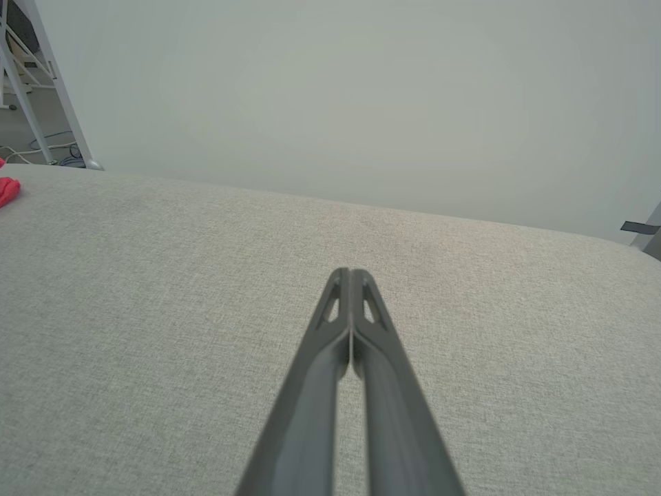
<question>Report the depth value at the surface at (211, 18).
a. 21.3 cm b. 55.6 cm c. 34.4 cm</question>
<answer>b.</answer>
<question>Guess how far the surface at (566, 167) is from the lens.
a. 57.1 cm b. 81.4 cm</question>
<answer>a.</answer>
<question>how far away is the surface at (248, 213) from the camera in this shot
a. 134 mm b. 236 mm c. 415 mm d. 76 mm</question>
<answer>c.</answer>
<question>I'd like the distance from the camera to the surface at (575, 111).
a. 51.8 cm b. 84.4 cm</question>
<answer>a.</answer>
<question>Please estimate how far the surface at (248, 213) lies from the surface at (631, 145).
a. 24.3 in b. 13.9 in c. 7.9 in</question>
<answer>a.</answer>
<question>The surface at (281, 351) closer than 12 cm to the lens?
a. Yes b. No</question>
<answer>b.</answer>
